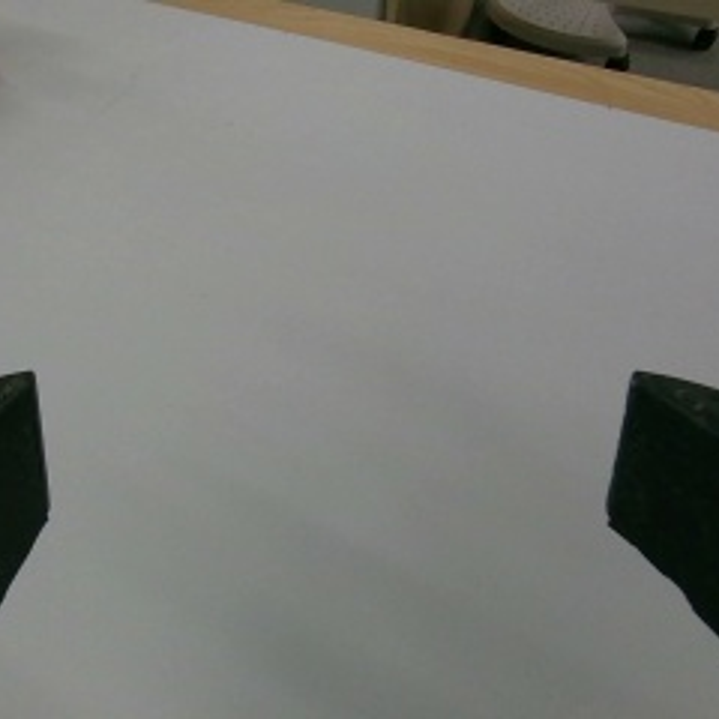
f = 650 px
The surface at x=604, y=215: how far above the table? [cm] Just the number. 0.0
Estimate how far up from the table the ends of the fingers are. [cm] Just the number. 8.1
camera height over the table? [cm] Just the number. 16.9
